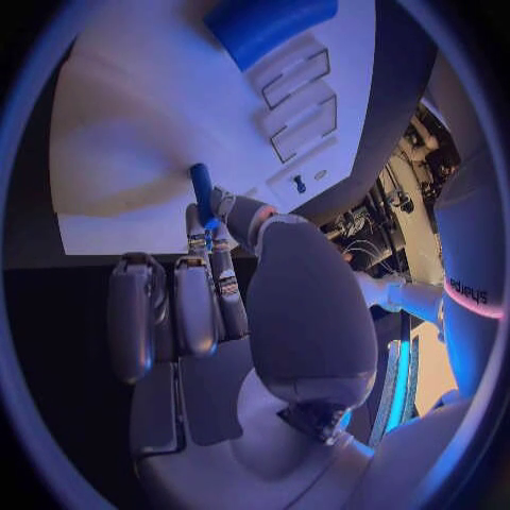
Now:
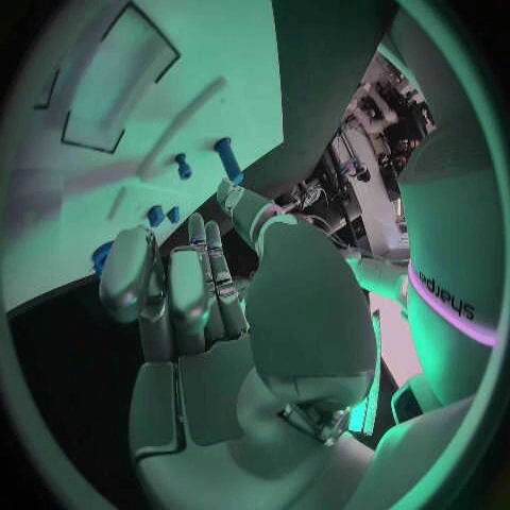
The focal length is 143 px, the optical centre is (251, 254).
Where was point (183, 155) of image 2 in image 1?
[298, 177]
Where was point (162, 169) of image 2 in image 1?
[281, 182]
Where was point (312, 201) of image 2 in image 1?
[356, 230]
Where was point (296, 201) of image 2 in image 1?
[341, 229]
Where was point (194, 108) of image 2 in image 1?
[315, 150]
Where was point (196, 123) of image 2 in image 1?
[312, 159]
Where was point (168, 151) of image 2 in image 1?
[291, 172]
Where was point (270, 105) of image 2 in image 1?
[349, 152]
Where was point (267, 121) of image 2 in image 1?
[344, 162]
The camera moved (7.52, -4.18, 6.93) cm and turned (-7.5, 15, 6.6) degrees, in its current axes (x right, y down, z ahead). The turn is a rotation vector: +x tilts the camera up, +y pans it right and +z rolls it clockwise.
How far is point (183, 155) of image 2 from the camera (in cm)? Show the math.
Same point in image 1: (298, 177)
Lens distortion: too large to triangulate
Depth ≈ 12.3 cm
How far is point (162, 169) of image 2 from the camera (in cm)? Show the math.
Same point in image 1: (281, 182)
Lens distortion: too large to triangulate
Depth ≈ 12.3 cm
